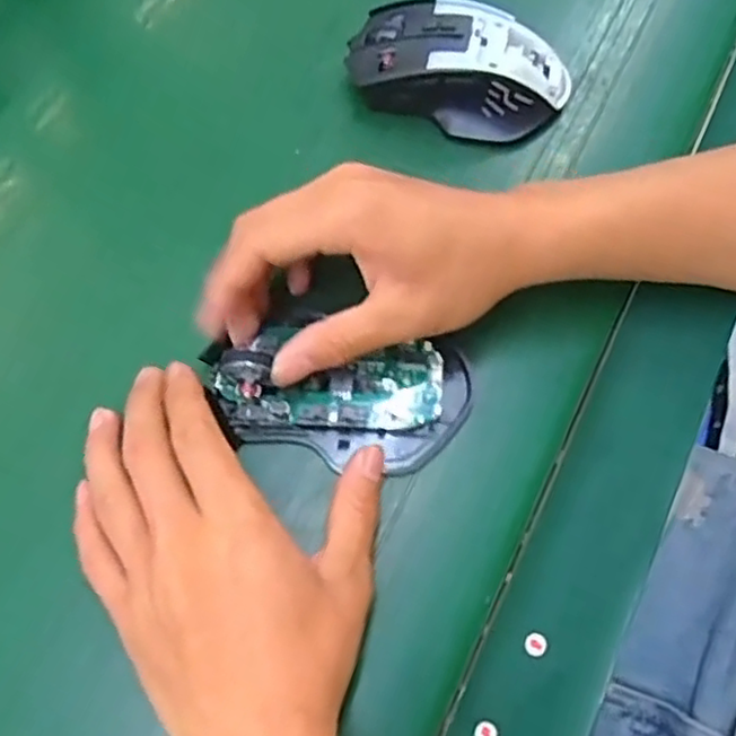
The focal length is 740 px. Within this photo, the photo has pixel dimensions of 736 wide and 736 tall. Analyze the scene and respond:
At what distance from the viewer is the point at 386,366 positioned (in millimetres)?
336

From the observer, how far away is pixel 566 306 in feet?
1.127

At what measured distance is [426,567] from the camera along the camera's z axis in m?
0.312

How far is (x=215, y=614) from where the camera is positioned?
25.9 centimetres

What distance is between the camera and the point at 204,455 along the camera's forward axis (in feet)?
0.929

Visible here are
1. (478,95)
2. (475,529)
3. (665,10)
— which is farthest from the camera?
(665,10)

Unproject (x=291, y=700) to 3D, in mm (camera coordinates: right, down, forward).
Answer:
(-25, 109, 249)

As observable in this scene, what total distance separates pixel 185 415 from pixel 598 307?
0.628 feet

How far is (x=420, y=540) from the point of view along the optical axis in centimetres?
31.6

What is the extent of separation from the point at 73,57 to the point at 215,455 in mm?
410

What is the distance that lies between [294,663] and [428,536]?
0.085 metres

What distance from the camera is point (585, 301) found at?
343 millimetres

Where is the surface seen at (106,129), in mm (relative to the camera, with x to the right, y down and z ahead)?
(-216, -198, 619)

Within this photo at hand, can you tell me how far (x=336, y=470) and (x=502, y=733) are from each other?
12.1cm

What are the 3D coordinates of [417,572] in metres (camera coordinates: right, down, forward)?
(0.021, 0.085, 0.311)

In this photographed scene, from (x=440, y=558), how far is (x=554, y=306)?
0.413 ft

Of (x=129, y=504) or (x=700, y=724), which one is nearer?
(x=129, y=504)

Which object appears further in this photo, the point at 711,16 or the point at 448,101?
the point at 711,16

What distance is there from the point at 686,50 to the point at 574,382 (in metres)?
0.232

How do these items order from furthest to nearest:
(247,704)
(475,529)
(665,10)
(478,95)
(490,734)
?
(665,10) > (478,95) > (475,529) > (490,734) > (247,704)

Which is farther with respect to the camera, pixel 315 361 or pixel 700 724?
pixel 700 724

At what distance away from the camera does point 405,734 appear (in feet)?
0.931

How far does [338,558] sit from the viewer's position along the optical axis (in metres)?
0.280
